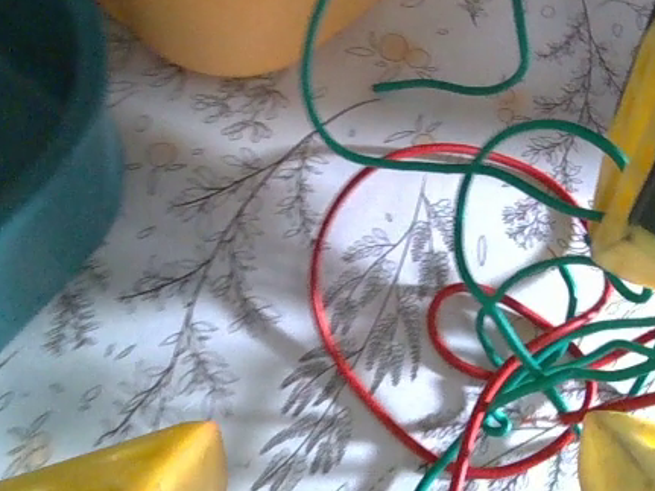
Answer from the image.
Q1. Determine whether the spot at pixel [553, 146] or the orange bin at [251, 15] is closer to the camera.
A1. Looks like the orange bin at [251, 15].

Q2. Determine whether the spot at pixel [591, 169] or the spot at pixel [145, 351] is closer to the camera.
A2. Looks like the spot at pixel [145, 351].

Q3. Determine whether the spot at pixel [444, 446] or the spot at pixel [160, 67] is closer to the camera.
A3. Looks like the spot at pixel [444, 446].

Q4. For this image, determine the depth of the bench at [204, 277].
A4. 189 mm from the camera.

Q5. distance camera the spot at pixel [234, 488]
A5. It's roughly 169 mm from the lens.

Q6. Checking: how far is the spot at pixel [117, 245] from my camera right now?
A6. About 192 mm.

